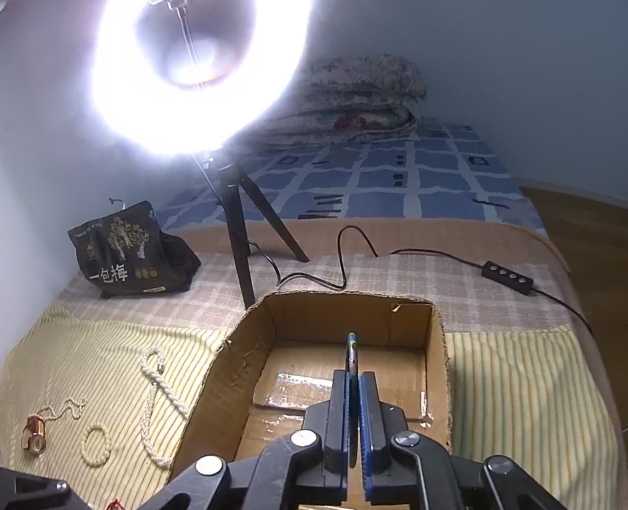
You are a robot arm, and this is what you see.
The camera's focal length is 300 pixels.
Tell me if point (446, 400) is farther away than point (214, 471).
yes
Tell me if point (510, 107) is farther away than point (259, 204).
yes
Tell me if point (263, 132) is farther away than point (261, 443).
yes
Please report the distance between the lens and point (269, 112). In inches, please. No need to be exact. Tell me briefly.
41 inches from the camera.
